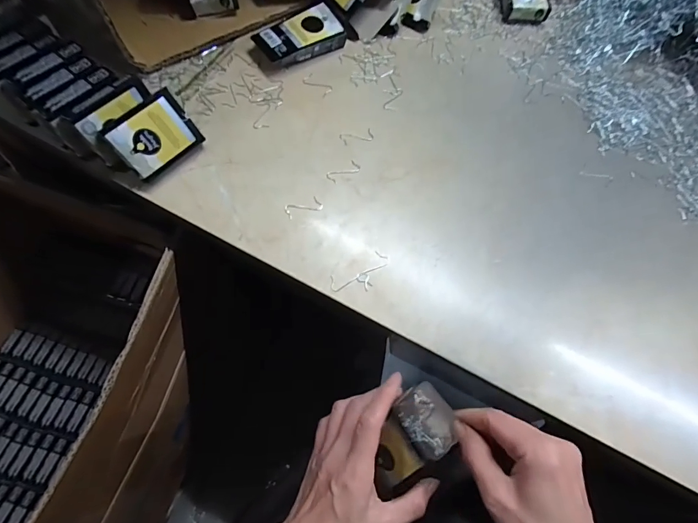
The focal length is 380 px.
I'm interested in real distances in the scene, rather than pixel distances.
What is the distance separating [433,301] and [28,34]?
1.474ft

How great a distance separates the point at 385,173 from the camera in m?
0.398

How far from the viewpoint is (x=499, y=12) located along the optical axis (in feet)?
1.653

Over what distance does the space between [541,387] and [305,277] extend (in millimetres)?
224

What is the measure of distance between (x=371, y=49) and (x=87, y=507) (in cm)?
58.1

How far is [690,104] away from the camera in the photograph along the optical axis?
18.08 inches

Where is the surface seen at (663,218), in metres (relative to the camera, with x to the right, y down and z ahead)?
(0.334, -0.045, 0.398)

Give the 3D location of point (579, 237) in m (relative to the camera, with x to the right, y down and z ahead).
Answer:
(0.236, -0.025, 0.384)

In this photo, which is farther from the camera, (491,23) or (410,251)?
(491,23)

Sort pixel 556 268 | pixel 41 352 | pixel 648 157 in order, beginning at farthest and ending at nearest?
pixel 41 352, pixel 648 157, pixel 556 268

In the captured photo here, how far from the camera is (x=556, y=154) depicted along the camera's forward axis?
419 millimetres

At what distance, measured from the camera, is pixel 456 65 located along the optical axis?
1.531 ft

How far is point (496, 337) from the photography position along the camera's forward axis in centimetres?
33.5

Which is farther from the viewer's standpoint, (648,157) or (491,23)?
(491,23)

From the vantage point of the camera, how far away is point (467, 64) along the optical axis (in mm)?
467

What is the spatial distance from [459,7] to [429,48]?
92 mm

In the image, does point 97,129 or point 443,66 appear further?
point 443,66

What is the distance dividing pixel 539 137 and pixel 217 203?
35.6 centimetres

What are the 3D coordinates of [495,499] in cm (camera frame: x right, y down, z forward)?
(9.6, 15.6, 24.3)

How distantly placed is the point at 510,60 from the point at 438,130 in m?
0.155

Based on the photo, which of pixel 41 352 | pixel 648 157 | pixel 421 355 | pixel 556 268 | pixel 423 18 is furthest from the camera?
pixel 41 352

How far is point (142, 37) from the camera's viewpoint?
448mm

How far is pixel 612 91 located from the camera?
0.461 metres
